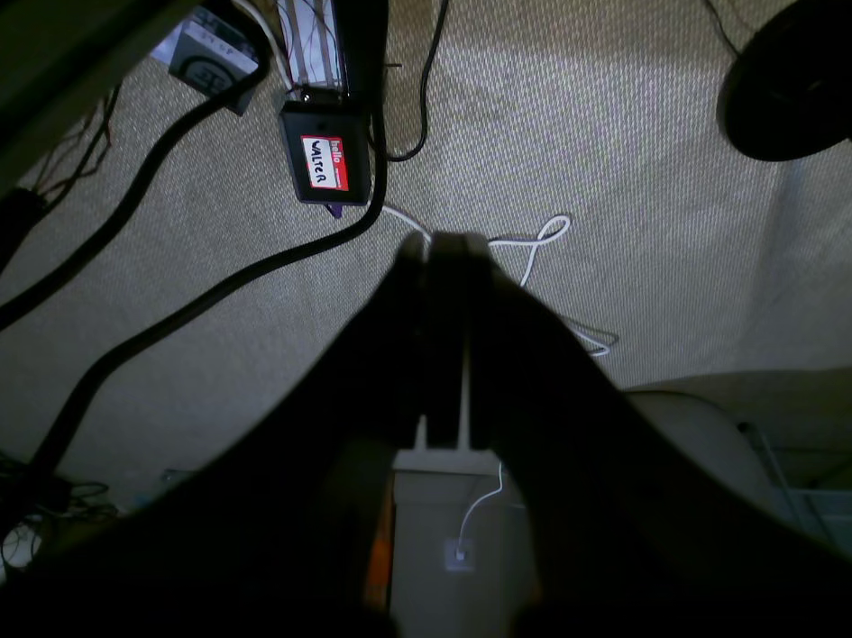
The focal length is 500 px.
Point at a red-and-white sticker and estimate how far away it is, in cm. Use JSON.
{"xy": [325, 163], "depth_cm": 66.5}
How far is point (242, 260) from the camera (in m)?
0.914
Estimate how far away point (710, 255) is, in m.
0.905
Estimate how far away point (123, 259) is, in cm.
91.3
